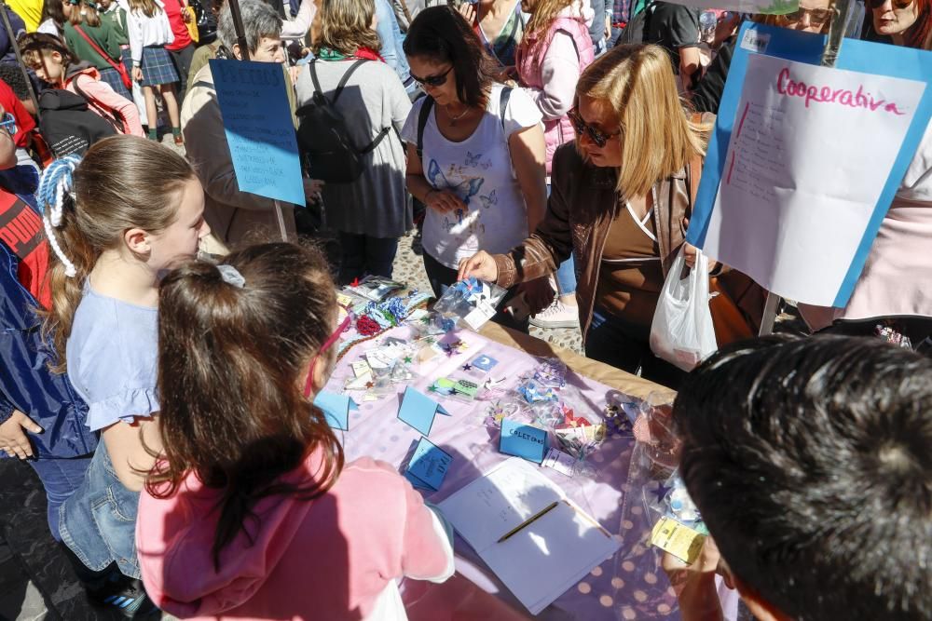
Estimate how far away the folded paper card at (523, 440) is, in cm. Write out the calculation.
Edges: (499, 434), (548, 448)
True size ≈ 13.7 cm
Size in the image = √((548 - 499)² + (448 - 434)²) = 51 px
Focal length ≈ 600 px
Depth = focal length × true size / size in the image = 600 × 13.7 / 51 = 161.2 cm
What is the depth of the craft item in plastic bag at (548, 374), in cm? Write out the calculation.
Edges: (534, 373), (566, 373)
True size ≈ 10.2 cm
Size in the image = 566 - 534 = 32 px
Depth = focal length × true size / size in the image = 600 × 10.2 / 32 = 191.2 cm
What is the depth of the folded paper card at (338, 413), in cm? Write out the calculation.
Edges: (316, 395), (355, 409)
True size ≈ 12.4 cm
Size in the image = √((355 - 316)² + (409 - 395)²) = 41 px
Depth = focal length × true size / size in the image = 600 × 12.4 / 41 = 181.5 cm
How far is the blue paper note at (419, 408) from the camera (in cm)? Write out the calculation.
Edges: (405, 388), (446, 415)
True size ≈ 14.4 cm
Size in the image = √((446 - 405)² + (415 - 388)²) = 49 px
Depth = focal length × true size / size in the image = 600 × 14.4 / 49 = 176.3 cm
